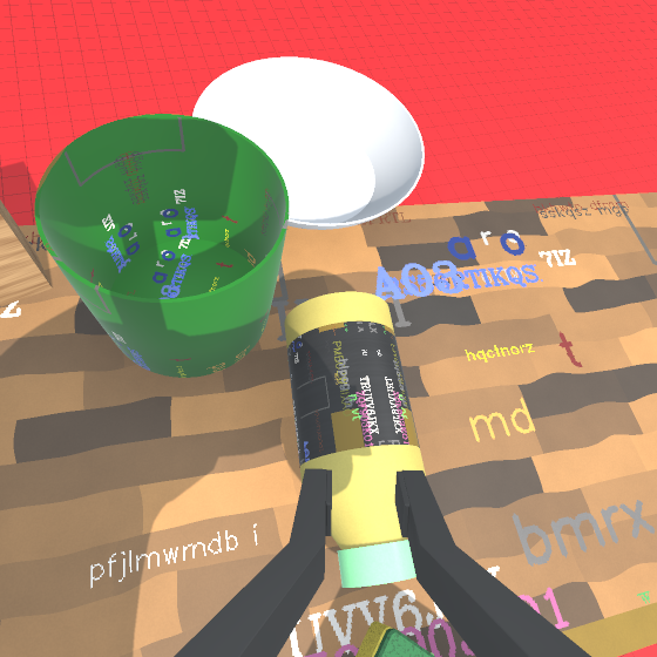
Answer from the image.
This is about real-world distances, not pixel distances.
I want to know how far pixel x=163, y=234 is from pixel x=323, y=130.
0.139 m
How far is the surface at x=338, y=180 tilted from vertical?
90°
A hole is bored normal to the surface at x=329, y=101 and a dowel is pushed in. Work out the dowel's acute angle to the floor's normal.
51°
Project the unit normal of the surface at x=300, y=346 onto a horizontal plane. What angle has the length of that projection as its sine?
58°
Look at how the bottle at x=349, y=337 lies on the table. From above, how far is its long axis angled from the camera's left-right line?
82°
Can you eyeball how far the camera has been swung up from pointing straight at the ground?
28°
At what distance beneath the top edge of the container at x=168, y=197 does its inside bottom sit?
0.080 m
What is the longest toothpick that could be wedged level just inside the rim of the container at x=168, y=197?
0.090 m
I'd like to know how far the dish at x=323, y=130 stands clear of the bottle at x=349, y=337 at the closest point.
0.052 m
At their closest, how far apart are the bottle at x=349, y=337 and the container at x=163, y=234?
0.010 m
